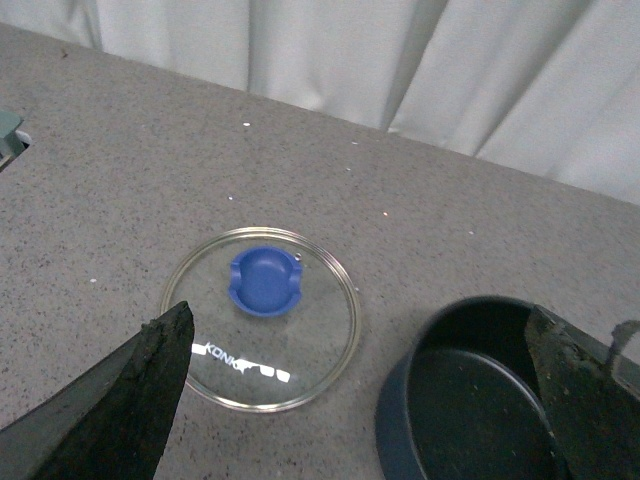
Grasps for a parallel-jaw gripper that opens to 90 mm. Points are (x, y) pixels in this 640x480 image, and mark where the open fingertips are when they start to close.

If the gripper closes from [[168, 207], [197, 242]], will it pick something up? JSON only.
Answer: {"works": false, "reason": "misses"}

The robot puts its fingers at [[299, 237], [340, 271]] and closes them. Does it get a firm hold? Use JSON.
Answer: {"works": false, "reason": "slips"}

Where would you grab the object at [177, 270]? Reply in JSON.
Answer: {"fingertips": [[303, 271], [334, 238]]}

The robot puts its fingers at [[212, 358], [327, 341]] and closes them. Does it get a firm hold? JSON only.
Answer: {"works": false, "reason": "slips"}

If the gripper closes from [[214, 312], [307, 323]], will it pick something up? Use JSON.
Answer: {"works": true}

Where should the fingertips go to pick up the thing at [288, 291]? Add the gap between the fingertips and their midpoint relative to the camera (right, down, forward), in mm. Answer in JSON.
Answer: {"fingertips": [[215, 292], [309, 304]], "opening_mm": 77, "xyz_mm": [-46, 42, 326]}

